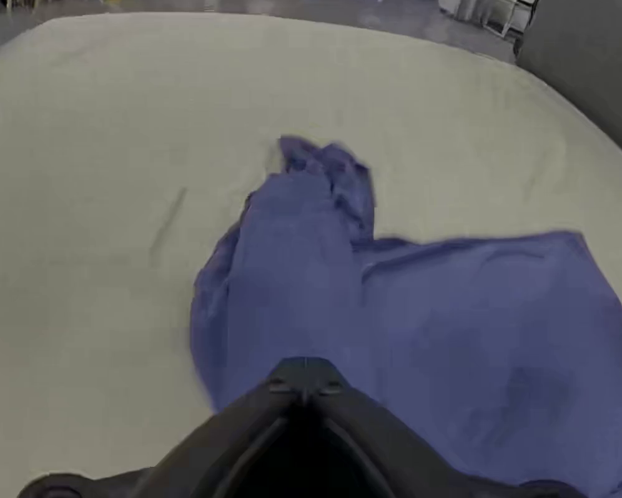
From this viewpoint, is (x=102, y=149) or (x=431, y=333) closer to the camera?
(x=431, y=333)

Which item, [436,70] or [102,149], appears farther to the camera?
[436,70]

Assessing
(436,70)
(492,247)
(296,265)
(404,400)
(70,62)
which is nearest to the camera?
(404,400)

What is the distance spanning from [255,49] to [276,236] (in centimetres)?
65.5

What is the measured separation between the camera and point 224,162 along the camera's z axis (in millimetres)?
452

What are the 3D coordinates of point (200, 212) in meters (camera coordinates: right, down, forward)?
(-0.125, -0.039, 0.386)

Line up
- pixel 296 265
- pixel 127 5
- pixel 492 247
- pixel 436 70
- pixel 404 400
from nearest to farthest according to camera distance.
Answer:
pixel 404 400 → pixel 296 265 → pixel 492 247 → pixel 436 70 → pixel 127 5

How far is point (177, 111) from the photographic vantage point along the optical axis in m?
0.526

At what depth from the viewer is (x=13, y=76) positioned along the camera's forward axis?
567 mm

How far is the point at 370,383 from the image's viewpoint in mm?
286

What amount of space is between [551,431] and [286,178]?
406mm

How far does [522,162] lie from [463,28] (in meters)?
5.889

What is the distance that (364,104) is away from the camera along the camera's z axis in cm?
64.4

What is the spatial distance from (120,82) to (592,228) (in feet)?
3.040

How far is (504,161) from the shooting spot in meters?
0.590

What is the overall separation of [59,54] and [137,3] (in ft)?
12.144

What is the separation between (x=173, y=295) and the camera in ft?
1.026

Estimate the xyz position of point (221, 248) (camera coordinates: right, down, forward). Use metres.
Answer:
(-0.091, 0.000, 0.353)

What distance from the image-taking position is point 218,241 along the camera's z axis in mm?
363

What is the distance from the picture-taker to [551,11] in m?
0.990

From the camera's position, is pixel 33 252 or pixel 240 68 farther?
pixel 240 68

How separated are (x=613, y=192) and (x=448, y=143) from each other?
1.472 feet

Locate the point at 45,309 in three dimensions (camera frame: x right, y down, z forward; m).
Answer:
(-0.247, 0.064, 0.270)
